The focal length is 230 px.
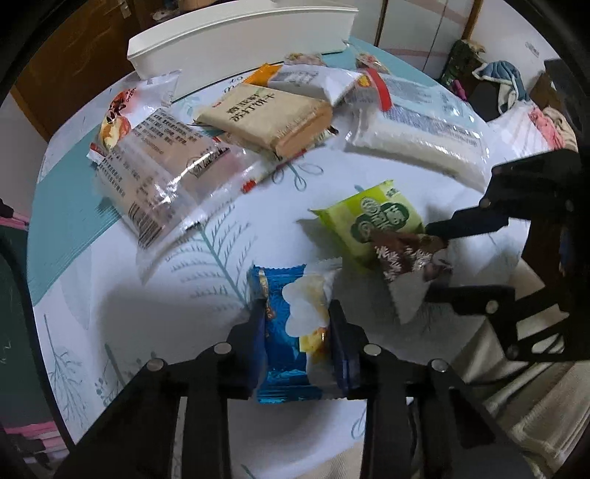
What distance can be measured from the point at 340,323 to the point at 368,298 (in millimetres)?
39

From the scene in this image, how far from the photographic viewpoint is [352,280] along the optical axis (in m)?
0.129

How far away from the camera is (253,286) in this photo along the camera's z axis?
0.131 meters

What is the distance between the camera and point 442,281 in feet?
0.358

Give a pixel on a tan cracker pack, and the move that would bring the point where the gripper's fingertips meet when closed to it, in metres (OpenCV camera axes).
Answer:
[266, 118], offset (-0.018, -0.124, 0.005)

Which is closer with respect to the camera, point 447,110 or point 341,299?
point 341,299

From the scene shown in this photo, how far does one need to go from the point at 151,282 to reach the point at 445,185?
24.2 cm

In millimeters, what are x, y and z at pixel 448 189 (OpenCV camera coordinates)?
(134, -52, 157)

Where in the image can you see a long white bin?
(240,41)

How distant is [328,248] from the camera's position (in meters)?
0.139

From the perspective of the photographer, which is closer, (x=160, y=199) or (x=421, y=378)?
(x=421, y=378)

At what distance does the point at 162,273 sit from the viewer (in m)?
0.133

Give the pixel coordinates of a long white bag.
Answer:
(417, 136)

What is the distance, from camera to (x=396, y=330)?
12.0 cm

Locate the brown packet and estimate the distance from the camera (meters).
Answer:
[402, 258], 0.110 meters

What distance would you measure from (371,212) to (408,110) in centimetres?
11.8

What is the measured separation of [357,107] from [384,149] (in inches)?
1.63

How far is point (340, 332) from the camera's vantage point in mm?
89

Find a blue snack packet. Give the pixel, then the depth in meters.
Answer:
[286, 354], 0.094 meters

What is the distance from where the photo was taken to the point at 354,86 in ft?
0.491

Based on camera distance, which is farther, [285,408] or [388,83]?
[388,83]

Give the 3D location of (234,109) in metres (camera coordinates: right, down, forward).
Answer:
(-0.046, -0.110, 0.150)

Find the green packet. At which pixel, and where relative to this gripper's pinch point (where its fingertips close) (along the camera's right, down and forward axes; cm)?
(372, 221), offset (4.6, -5.1, -0.6)
